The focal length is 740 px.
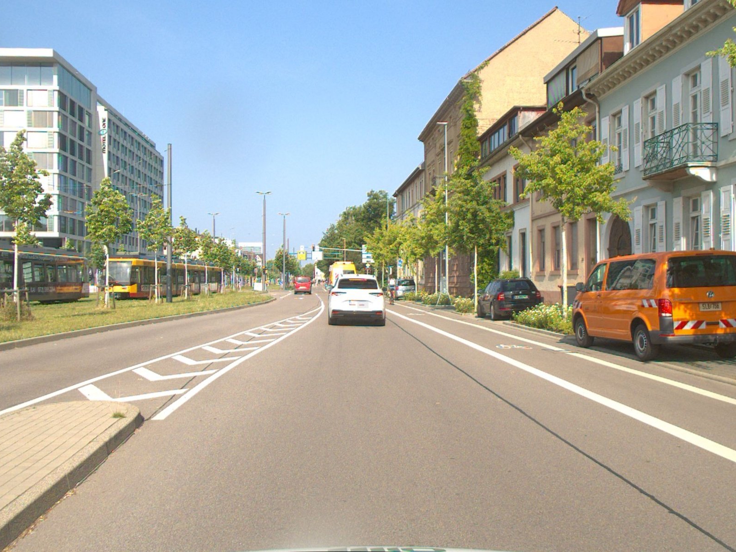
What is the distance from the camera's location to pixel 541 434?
302 inches

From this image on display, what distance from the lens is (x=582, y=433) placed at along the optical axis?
7796 mm

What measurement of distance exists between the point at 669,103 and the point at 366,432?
19857 mm

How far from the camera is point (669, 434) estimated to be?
7807 millimetres

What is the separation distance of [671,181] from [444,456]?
733 inches

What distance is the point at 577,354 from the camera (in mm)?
16697

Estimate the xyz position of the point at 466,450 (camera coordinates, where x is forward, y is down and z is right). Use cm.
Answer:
(689, 153, 91)

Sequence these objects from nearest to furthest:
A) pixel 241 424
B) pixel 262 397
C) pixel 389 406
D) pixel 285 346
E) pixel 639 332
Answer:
1. pixel 241 424
2. pixel 389 406
3. pixel 262 397
4. pixel 639 332
5. pixel 285 346

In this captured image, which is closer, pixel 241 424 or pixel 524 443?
pixel 524 443

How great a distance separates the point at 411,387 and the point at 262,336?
10.4 meters

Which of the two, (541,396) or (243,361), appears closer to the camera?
(541,396)

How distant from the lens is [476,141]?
5256cm

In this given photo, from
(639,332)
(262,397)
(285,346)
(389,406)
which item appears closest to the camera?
(389,406)

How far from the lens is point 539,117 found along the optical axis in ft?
135

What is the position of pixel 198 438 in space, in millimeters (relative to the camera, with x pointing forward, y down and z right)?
(7172, 1506, -1651)

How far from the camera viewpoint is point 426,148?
237 ft

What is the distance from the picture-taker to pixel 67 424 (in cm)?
720

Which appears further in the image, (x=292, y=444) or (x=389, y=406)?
(x=389, y=406)

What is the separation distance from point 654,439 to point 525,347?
10.9 m

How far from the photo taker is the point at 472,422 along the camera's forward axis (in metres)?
8.21

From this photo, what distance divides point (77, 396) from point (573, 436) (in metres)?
6.09

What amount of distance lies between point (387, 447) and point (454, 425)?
1.37 meters

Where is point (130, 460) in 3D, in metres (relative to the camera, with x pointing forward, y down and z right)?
(6.22, 1.48, -2.00)
